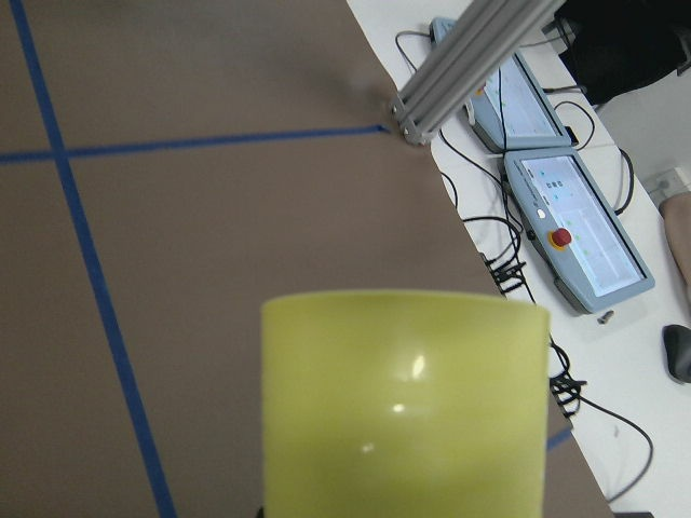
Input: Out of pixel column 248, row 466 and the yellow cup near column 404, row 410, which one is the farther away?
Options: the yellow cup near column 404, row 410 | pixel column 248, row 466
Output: pixel column 248, row 466
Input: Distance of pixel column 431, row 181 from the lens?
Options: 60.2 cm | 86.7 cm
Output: 60.2 cm
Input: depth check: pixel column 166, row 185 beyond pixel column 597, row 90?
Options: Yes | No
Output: No
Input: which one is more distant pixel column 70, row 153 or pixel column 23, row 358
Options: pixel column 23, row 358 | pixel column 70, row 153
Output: pixel column 70, row 153
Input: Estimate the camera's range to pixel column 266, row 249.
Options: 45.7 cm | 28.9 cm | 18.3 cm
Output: 45.7 cm
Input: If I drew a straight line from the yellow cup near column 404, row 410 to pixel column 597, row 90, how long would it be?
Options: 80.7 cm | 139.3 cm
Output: 139.3 cm
